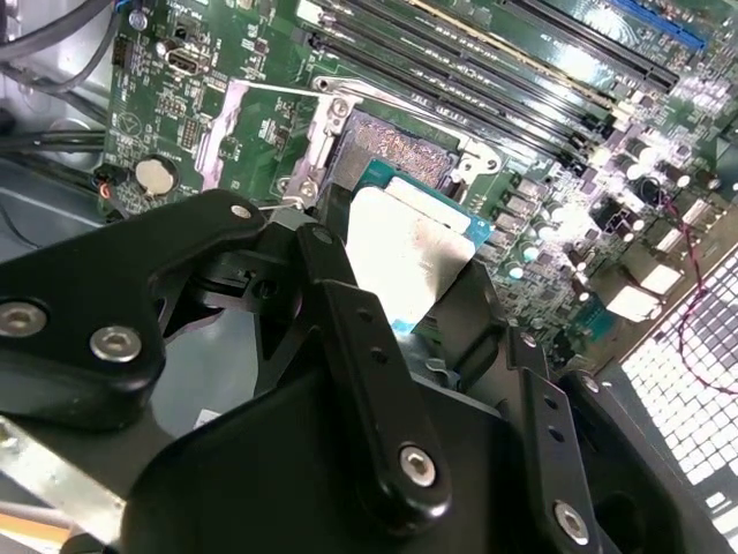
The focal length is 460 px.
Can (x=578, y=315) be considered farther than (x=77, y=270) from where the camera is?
Yes

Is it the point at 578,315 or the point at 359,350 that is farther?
the point at 578,315

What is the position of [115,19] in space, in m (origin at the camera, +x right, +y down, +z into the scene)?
(-0.103, -0.104, 0.185)

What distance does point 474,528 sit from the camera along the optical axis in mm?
68

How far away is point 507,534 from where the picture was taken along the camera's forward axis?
0.228ft

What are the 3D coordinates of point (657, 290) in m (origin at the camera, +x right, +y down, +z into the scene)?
(0.155, 0.009, 0.241)

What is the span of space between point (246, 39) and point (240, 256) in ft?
0.50

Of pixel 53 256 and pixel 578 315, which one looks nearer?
pixel 53 256

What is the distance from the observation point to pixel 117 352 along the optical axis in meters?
0.06

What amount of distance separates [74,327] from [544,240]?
24.3 centimetres

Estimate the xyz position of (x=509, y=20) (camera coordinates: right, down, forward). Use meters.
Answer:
(0.063, -0.112, 0.201)

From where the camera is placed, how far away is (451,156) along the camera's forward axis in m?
0.23

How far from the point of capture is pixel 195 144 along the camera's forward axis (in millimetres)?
239

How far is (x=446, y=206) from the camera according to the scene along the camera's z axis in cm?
14.5

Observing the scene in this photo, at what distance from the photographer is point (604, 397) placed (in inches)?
4.39

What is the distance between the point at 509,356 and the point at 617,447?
3.0 centimetres

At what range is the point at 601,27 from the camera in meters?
0.20

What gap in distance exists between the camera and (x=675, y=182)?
0.751 ft

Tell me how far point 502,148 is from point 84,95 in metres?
0.22

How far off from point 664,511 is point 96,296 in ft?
0.35

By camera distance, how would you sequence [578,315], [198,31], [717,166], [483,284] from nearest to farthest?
[483,284] < [198,31] < [717,166] < [578,315]

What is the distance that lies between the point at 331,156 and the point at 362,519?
197mm

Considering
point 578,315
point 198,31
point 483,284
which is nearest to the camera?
point 483,284
